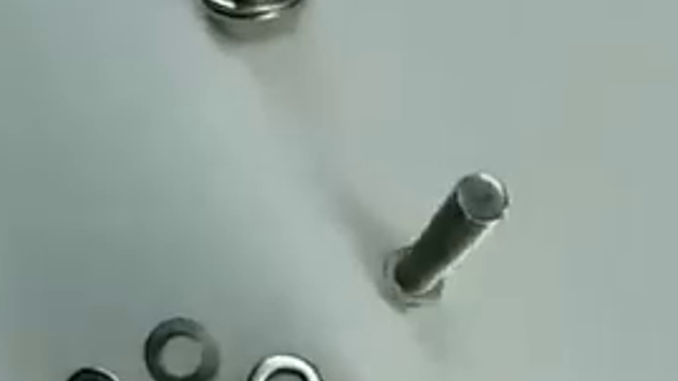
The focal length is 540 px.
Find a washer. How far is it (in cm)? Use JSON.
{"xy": [180, 329], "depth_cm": 13.0}
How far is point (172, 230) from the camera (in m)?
0.139
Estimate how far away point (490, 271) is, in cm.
13.4
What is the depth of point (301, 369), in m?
0.127
